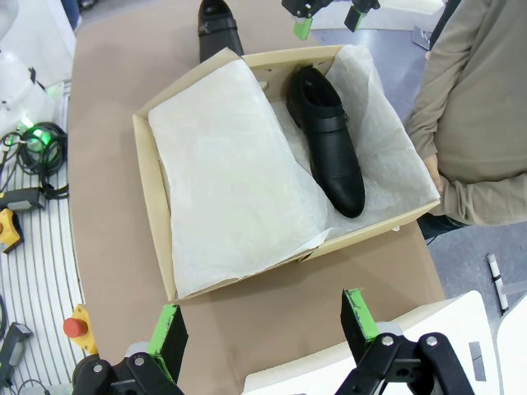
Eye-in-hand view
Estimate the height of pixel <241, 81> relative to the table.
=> 0.115 metres
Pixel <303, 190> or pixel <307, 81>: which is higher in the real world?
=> Pixel <303, 190>
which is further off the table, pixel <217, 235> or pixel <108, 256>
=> Pixel <217, 235>
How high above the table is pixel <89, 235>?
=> 0.000 metres
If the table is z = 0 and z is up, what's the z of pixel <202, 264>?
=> 0.052 metres
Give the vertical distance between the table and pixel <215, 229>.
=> 0.057 metres
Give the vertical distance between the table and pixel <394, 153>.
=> 0.082 metres
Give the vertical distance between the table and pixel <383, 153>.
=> 0.068 metres
